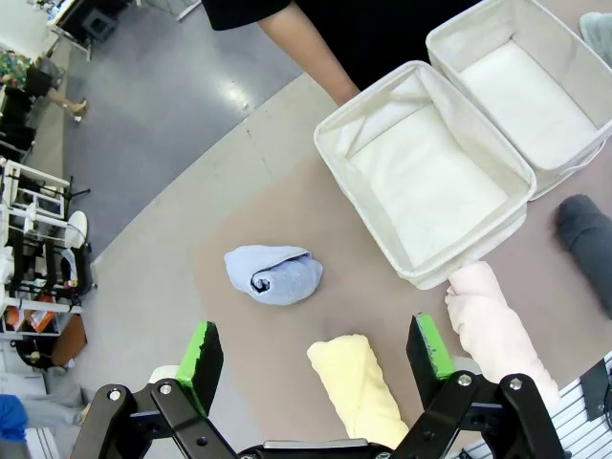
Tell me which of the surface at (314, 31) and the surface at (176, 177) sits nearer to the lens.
The surface at (314, 31).
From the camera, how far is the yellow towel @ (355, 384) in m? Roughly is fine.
0.47 meters.
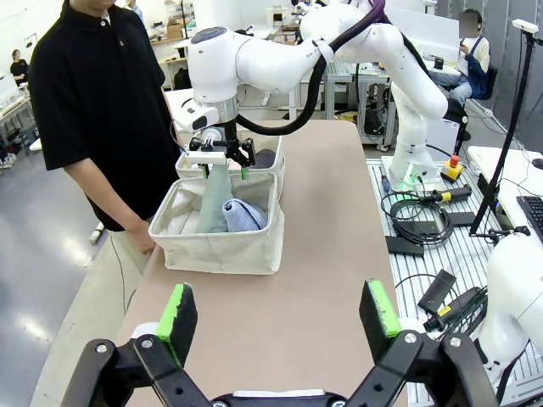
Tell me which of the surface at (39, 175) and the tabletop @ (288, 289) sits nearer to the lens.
The tabletop @ (288, 289).
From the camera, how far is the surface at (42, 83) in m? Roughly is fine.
0.50 meters.
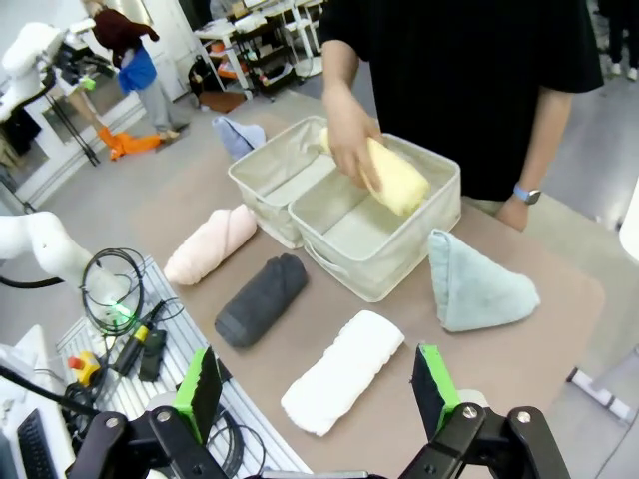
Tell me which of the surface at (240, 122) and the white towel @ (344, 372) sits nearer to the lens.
The white towel @ (344, 372).
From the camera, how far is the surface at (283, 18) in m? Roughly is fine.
2.77 meters.
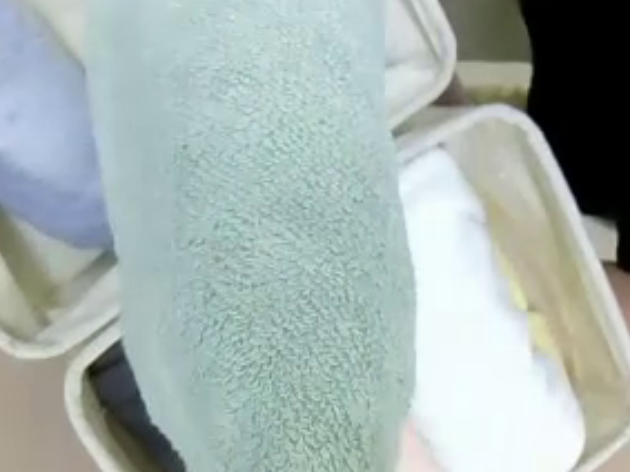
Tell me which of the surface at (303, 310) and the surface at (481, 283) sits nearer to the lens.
The surface at (303, 310).
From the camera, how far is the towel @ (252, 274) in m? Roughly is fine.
0.13 meters.
